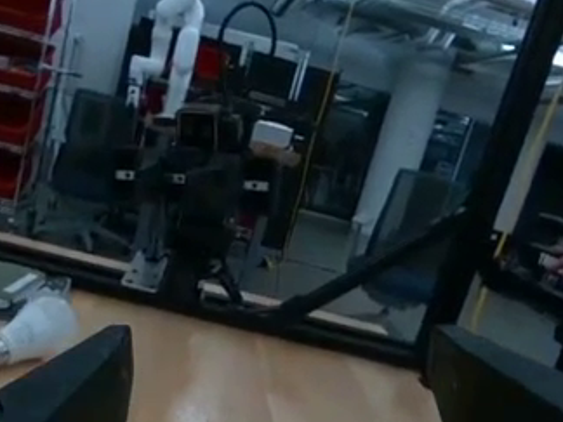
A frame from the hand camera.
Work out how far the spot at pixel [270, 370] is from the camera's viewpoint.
I'd estimate 64.8 cm.

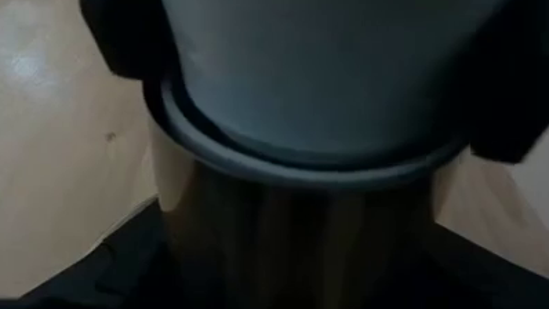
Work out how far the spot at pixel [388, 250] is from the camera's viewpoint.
I'd estimate 6.5 cm.

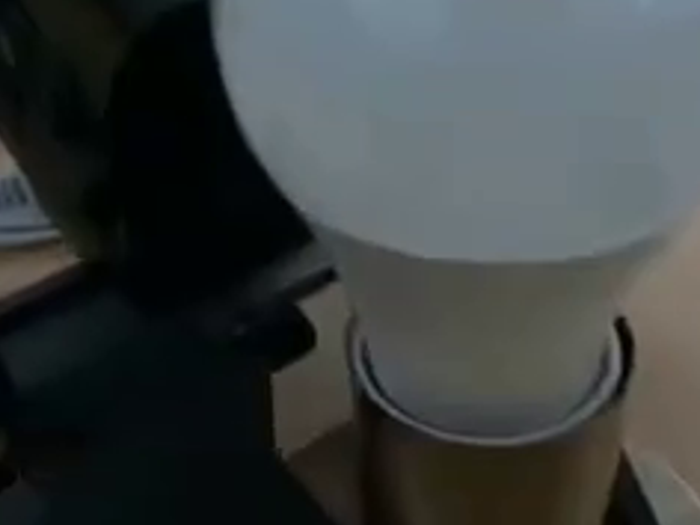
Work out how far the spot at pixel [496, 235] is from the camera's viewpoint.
I'd estimate 9.4 cm.

